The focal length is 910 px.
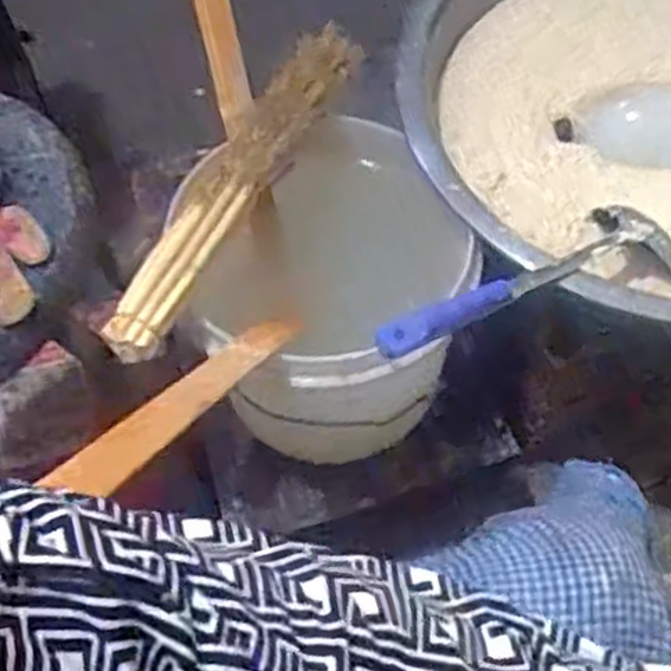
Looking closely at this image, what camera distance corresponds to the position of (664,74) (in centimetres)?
84.1

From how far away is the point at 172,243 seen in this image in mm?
678

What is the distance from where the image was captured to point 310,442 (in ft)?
2.768

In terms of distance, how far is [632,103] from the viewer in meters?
0.830

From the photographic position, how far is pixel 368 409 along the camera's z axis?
2.579 ft

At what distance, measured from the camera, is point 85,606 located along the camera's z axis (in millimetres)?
265

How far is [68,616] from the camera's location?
26.4 centimetres

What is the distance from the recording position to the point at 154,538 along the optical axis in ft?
0.975

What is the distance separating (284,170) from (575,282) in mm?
262

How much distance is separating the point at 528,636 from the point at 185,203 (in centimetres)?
47.1

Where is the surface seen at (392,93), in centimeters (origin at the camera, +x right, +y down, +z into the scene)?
(5.2, -21.2, 78.2)

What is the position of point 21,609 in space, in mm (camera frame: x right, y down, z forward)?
(-83, 73, 257)

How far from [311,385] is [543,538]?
0.246m

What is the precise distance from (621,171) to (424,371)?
10.63 inches

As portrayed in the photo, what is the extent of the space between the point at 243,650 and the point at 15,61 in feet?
2.730

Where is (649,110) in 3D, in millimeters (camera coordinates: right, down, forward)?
(298, -214, 823)

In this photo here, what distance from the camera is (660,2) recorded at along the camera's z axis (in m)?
0.908

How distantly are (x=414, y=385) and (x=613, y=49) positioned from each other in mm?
396
